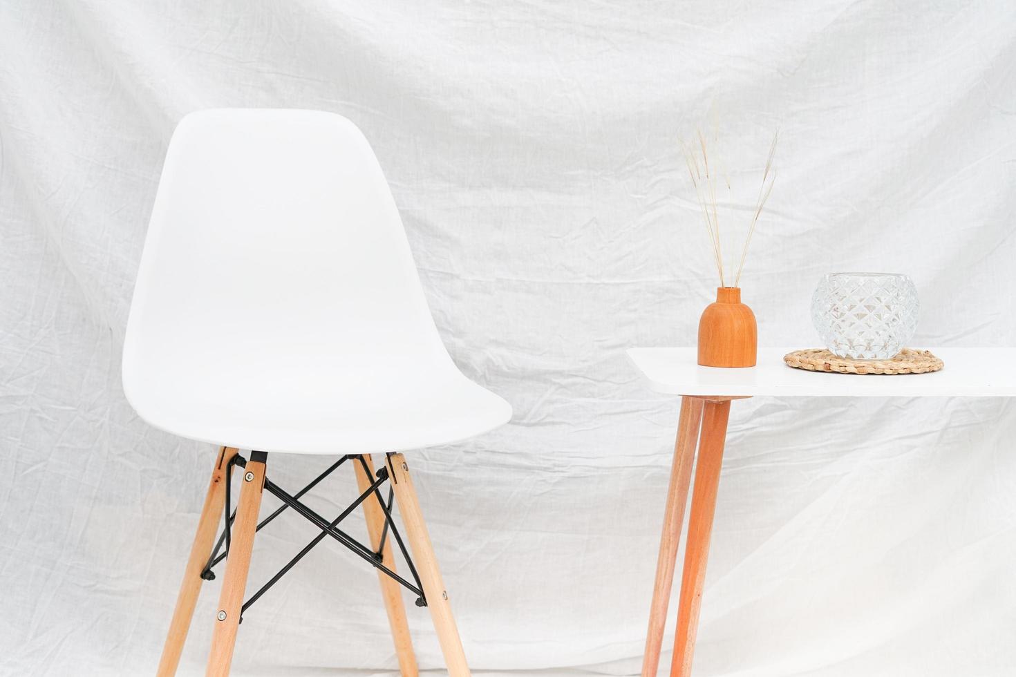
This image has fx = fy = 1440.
Input: Not the length, the width: how wide is the chair backrest? (Unit: meters)
Output: 0.36m
Input: will need to grip the wooden vase at column 728, row 332, how wide is it
(Unit: meters)
Output: 0.07m
Input: Would the textured glass vase at column 864, row 313 make it through a 0.08m-wide passage?
Output: Nope
